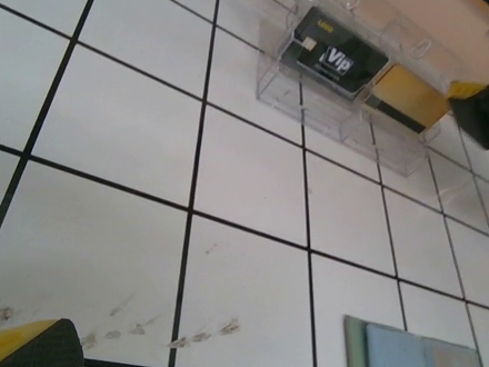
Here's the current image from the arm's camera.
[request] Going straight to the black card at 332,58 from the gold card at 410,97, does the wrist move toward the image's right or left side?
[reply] left
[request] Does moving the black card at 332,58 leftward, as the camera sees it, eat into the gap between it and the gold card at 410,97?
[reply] no
